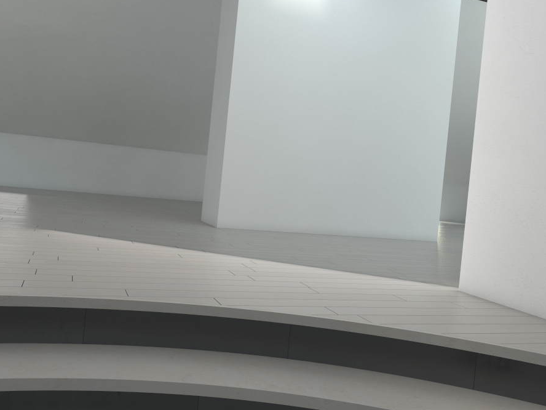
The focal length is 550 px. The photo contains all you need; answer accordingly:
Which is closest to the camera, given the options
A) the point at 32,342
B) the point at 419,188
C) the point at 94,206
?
the point at 32,342

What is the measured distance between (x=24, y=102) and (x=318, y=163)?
5.52 m

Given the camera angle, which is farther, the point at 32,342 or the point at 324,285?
the point at 324,285

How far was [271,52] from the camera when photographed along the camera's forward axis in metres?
5.51

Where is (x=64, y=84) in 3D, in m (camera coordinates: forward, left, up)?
(8.54, 3.28, 1.90)

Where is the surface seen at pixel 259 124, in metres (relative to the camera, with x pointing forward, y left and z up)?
(5.52, 0.14, 0.82)

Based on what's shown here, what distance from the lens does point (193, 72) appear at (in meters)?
8.67

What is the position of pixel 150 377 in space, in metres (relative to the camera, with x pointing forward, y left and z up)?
(1.80, 0.40, -0.56)

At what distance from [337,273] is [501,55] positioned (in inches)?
59.4

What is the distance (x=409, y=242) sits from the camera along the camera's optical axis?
5944mm

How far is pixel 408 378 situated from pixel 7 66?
801 cm

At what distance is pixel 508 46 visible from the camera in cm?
282

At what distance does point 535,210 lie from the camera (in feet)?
8.50

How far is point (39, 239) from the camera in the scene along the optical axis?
3.46 m

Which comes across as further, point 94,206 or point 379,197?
point 94,206

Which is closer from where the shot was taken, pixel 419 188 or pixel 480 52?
pixel 419 188

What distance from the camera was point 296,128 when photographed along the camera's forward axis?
223 inches

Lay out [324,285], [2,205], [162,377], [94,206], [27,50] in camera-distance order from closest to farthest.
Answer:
1. [162,377]
2. [324,285]
3. [2,205]
4. [94,206]
5. [27,50]

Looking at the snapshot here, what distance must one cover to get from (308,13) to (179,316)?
4328 millimetres

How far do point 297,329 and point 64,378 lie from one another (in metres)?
0.85

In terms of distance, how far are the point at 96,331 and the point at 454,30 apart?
18.4 ft

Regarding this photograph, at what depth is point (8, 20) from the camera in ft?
24.3

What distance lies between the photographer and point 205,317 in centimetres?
212
